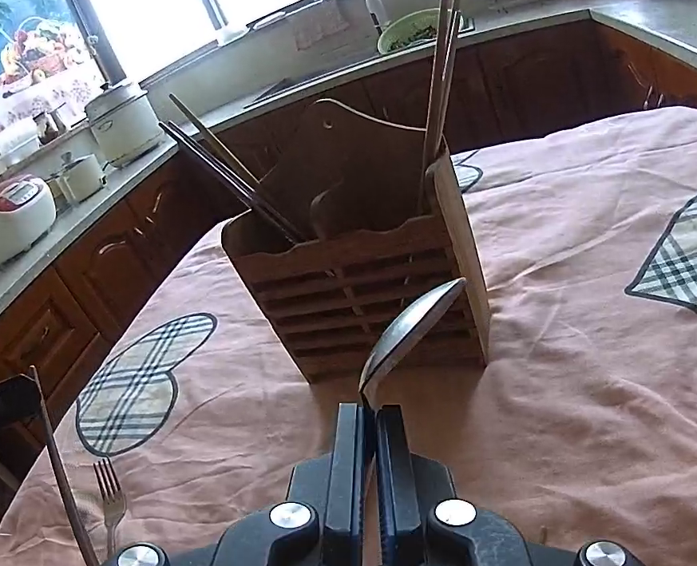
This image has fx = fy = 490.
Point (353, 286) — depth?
The estimated depth of point (353, 286) from the camera is 296 mm.
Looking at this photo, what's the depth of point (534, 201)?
Along the camera's viewing axis, point (534, 201) is 441 mm out.
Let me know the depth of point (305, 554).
As far as I can tell, point (305, 554) is 75 mm from the camera.
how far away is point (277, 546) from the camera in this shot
Measured from the camera, point (277, 546) is 72 mm away.
